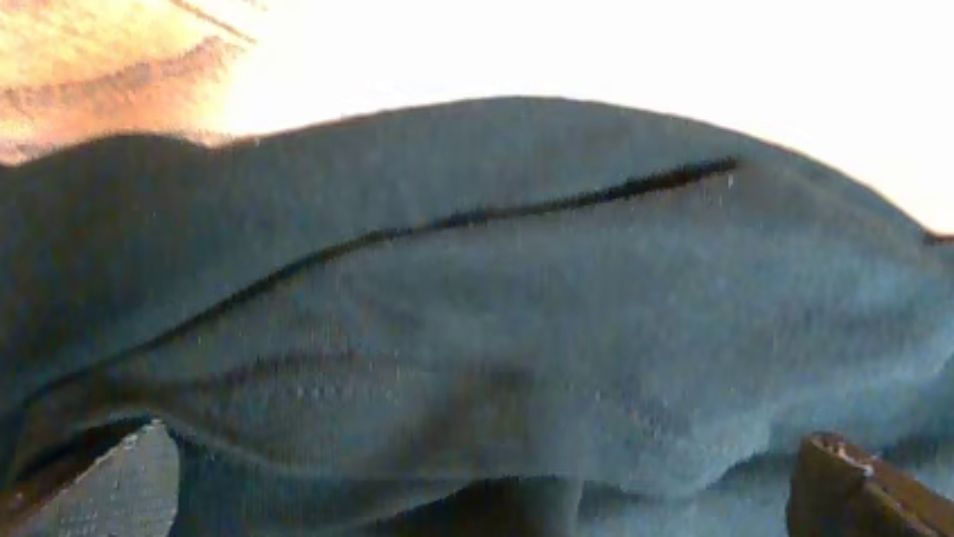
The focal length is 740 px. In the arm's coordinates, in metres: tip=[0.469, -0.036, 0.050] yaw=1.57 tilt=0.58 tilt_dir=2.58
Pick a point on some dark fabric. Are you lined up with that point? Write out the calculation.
Dark fabric: pixel (492, 323)
Where the gripper would land: (415, 398)
Gap right in the image ≈ 0.014 m
Gap up in the image ≈ 0.013 m
Image right, in the arm's axes = (cos(yaw), sin(yaw)) = (cos(1.57), sin(1.57)) = (0.001, 1.000)
Image up, in the arm's axes = (-sin(yaw), cos(yaw)) = (-1.000, 0.001)
Move = gap right × image right + gap up × image up = 0.014 × (0.001, 1.000) + 0.013 × (-1.000, 0.001) = (-0.013, 0.014) m
Target = tip + move = (0.469, -0.036) + (-0.013, 0.014) = (0.456, -0.022) m
Length of the move = √((-0.013)² + 0.014²) = 0.019 m
Lined up (within 0.02 m)? 0.019 < 0.02, so yes
